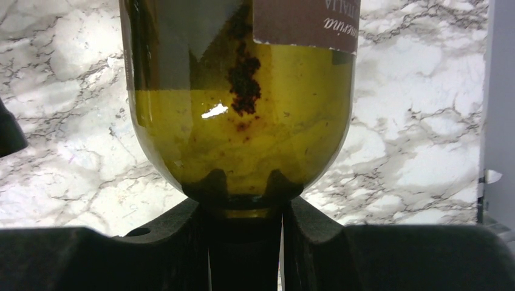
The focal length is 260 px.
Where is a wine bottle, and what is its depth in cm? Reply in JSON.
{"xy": [240, 101], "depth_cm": 7.7}
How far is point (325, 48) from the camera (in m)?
0.08
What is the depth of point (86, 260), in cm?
3.9
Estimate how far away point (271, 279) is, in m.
0.12
